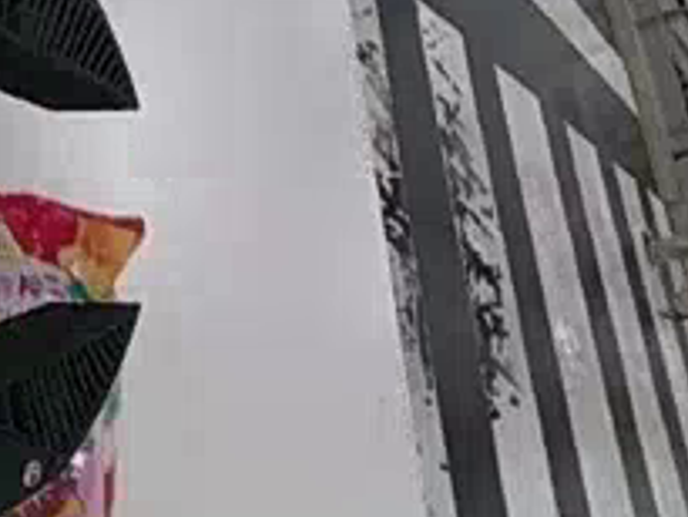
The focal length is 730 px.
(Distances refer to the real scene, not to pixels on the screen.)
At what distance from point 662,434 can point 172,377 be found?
13.676 feet

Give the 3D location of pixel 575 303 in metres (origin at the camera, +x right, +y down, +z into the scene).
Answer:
(1.095, 0.210, 3.431)

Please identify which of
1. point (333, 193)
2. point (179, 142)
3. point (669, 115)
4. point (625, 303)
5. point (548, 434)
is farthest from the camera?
point (669, 115)

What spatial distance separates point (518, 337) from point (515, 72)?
155.2cm

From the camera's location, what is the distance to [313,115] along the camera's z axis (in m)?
0.613

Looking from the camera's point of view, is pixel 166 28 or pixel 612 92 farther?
pixel 612 92

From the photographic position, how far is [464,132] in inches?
113.35

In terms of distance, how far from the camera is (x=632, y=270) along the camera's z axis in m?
4.500

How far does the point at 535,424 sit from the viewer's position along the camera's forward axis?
2.680 meters

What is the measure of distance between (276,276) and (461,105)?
2.548m

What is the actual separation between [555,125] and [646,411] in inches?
63.29

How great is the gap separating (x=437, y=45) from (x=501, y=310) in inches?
43.18

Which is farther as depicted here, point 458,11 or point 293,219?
point 458,11

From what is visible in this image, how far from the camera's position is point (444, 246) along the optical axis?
2.464 meters

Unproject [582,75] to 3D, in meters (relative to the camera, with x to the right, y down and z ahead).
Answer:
(1.643, -1.262, 4.883)

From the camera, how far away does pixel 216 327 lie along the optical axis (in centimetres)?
46.0

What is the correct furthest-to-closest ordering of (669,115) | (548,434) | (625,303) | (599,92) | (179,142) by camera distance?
(669,115), (599,92), (625,303), (548,434), (179,142)

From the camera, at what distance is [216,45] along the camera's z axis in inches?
20.91

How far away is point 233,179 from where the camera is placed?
509 mm

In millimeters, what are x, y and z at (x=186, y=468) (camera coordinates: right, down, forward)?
(-87, 115, 415)

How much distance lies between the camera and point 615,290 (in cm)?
407.9

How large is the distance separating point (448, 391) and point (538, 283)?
1061 millimetres

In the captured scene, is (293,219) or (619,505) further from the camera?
(619,505)
